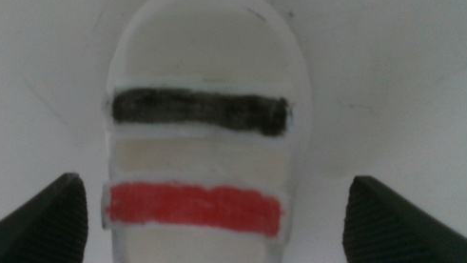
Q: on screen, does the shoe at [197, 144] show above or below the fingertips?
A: above
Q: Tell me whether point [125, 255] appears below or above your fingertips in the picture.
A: below
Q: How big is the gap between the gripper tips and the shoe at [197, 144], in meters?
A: 0.025
